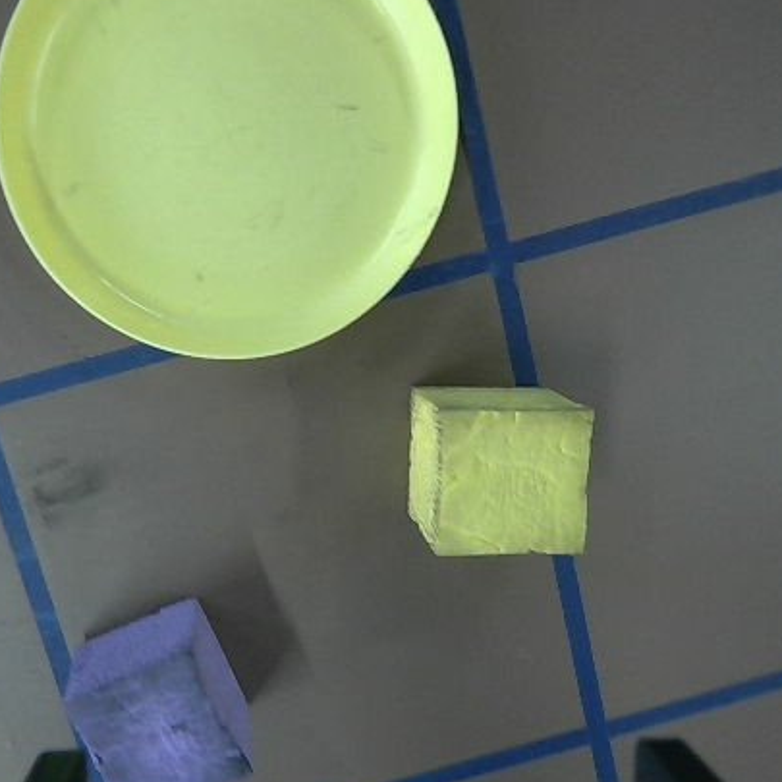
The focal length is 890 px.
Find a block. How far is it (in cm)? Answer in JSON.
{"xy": [497, 452], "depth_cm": 34.4}
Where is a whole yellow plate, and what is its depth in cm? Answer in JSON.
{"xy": [226, 141], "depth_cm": 36.9}
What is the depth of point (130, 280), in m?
0.375
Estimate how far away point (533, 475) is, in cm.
34.7
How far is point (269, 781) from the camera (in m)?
0.429
